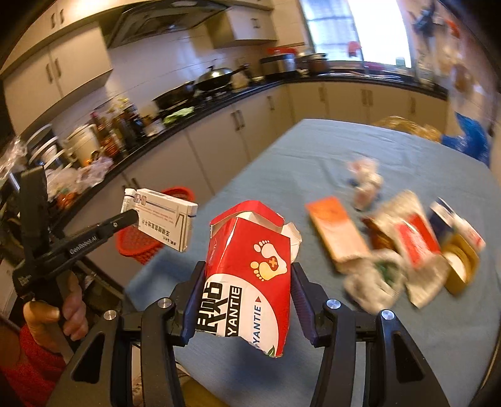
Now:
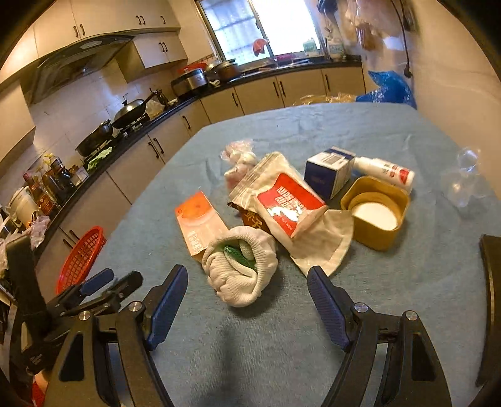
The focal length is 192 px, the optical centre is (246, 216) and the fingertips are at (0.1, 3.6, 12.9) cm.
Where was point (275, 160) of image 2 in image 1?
[411, 199]
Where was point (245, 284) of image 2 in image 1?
[386, 298]
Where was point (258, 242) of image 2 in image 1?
[400, 267]
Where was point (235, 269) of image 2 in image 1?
[379, 283]
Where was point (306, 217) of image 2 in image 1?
[428, 257]
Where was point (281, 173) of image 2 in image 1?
[416, 214]
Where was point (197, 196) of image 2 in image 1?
[330, 200]
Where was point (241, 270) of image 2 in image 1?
[382, 285]
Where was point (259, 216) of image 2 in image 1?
[391, 242]
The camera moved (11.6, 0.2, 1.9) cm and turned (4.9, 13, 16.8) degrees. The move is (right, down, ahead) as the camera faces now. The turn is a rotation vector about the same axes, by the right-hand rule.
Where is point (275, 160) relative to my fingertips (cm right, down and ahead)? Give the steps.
Match in image 1: (411, 199)
Lens distortion: too large to triangulate
Depth ~ 19.7 cm
Right of the camera ~ 3.1 cm
Down from the camera ~ -6.0 cm
From the fingertips = (right, down, depth) - fingertips = (3.1, -6.0, 19.7) - (0.1, 3.6, 12.9) = (3.0, -9.6, 6.8) cm
Would closing now pinch that exact spot? no
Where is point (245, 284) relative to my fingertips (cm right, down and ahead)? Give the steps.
Match in image 1: (386, 298)
Lens distortion: too large to triangulate
Depth ~ 13.6 cm
Right of the camera ~ -0.1 cm
Down from the camera ~ 5.1 cm
From the fingertips = (right, down, depth) - fingertips = (-0.1, 5.1, 13.6) - (0.1, 3.6, 12.9) = (-0.2, 1.5, 0.7) cm
Would closing now pinch that exact spot? maybe
